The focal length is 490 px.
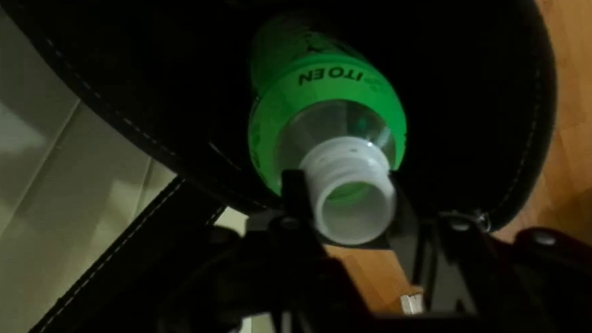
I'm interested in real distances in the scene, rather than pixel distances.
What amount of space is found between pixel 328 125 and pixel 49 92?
224mm

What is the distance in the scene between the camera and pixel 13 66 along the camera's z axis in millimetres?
294

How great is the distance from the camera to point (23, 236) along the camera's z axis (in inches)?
10.38

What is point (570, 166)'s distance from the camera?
1223 millimetres

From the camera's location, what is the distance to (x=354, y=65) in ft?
0.63

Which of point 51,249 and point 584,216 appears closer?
point 51,249

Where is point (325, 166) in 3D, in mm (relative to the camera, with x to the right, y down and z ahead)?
(9, 0, 165)

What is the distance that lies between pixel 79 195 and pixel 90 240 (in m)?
0.03

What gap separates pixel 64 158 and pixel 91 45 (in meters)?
0.12

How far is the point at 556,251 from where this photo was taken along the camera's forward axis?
124 millimetres

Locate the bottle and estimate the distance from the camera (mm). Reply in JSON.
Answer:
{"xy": [324, 85], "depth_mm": 188}

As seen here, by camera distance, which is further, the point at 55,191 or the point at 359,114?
the point at 55,191

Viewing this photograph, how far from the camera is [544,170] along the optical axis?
4.021 ft

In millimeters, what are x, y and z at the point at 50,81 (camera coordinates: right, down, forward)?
(-166, -58, 321)

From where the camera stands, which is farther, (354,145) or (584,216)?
(584,216)

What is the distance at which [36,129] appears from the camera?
0.29m

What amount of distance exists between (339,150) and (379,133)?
26 millimetres

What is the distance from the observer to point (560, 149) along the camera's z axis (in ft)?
3.89
